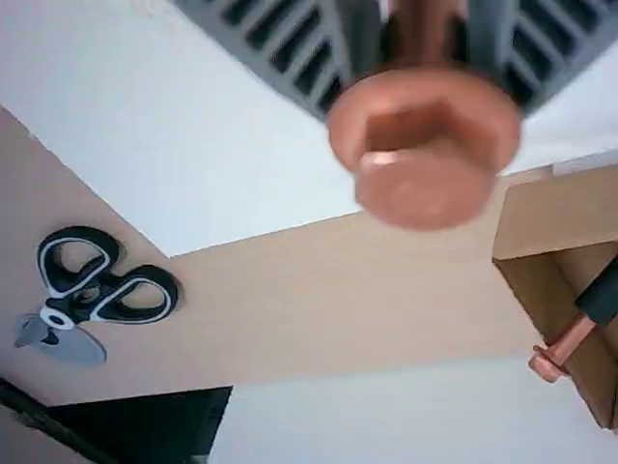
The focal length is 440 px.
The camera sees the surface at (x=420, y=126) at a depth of 68mm.
